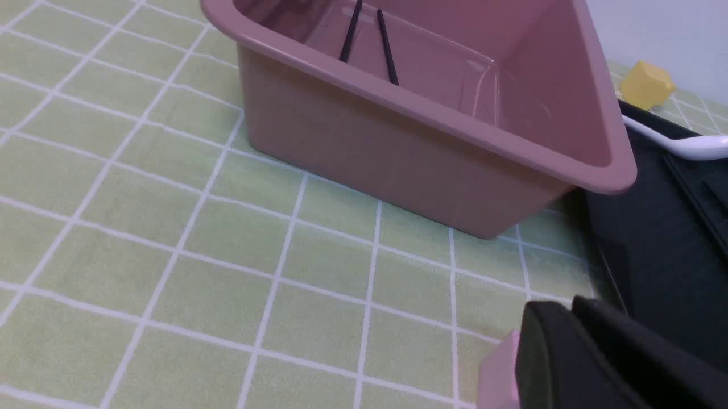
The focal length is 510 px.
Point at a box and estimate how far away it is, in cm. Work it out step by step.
Location: (397, 147)
Endpoints: (244, 119), (620, 119)
Size in pixels = 620 − 244 = 376 px
True size ≈ 20.6 cm
Depth = focal length × true size / size in pixels = 510 × 20.6 / 376 = 27.9 cm
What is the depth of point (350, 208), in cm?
29.5
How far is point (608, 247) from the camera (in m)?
0.309
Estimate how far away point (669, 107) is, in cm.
56.5
